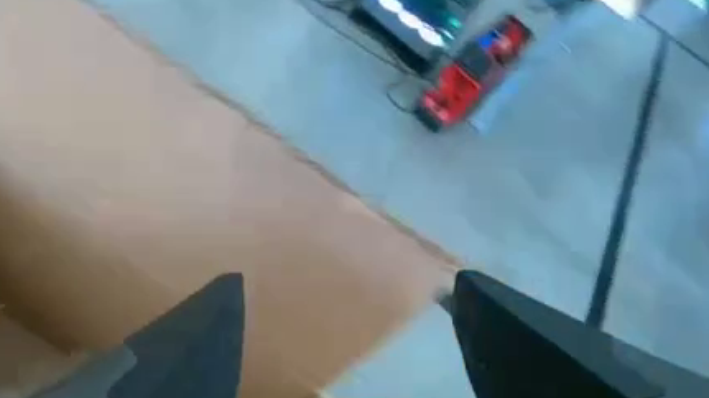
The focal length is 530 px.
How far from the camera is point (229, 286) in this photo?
0.303 ft

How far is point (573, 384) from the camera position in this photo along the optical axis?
0.230ft

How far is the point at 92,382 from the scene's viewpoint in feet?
0.190

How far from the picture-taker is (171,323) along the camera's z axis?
0.245 ft

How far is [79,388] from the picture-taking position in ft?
0.186

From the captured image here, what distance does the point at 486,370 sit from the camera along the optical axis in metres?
0.093

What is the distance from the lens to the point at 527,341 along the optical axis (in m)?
0.081
